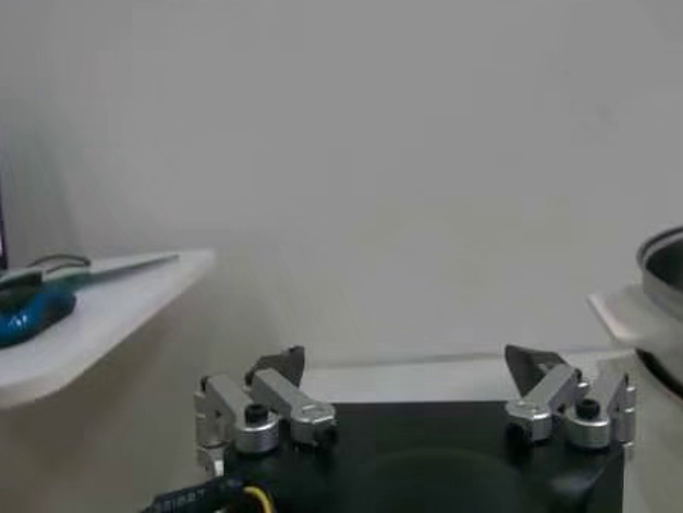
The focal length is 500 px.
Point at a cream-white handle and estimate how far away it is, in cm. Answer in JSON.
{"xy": [641, 326], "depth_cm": 33.5}
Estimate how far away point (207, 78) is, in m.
0.662
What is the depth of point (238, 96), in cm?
66.5
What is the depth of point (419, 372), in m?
0.695
